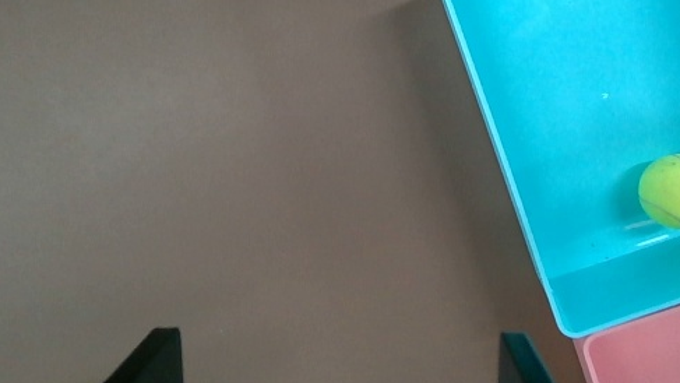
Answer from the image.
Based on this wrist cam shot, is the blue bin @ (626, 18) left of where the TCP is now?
no
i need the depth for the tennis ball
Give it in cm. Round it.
45
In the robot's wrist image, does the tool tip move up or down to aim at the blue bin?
up
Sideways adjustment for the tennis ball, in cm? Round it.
27 to the right
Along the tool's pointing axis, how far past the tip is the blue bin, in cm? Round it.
35
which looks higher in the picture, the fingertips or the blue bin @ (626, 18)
the blue bin @ (626, 18)
